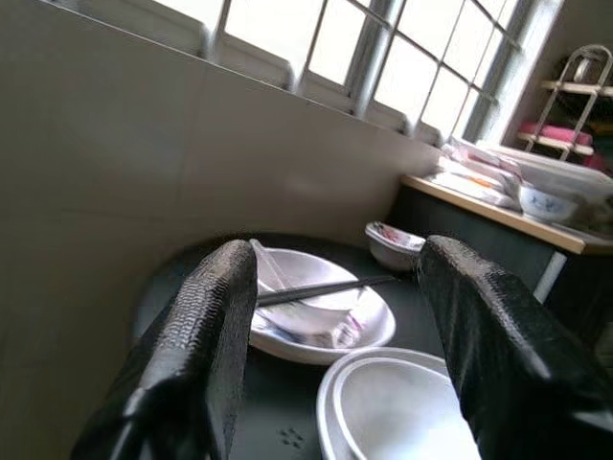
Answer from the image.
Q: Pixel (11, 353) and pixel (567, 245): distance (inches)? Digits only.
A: 35.0
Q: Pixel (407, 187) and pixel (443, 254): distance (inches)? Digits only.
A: 33.6
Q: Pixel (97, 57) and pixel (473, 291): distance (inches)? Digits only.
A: 19.6
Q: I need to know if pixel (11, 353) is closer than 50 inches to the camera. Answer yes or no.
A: yes
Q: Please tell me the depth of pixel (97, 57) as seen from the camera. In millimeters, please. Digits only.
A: 437
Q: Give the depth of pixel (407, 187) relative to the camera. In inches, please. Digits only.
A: 35.9
